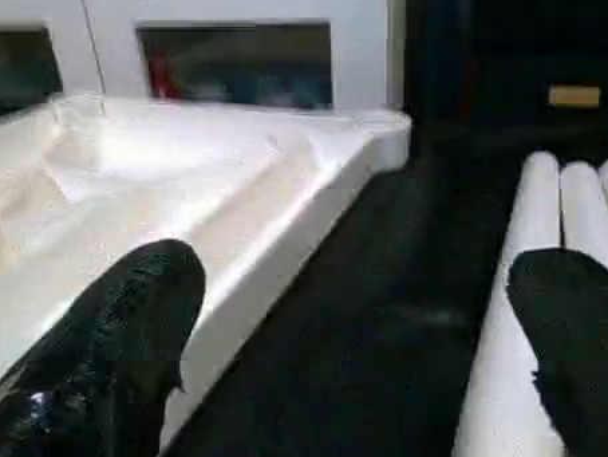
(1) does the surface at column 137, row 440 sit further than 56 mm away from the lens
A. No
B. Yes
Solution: B
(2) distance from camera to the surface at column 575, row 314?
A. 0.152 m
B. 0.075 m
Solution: B
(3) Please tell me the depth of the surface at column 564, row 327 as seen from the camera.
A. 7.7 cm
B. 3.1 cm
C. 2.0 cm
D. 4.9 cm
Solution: A
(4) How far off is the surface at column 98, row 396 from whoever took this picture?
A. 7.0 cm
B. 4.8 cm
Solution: A
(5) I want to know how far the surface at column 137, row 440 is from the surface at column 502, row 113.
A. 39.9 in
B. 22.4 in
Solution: B
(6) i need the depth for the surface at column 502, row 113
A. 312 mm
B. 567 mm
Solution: B
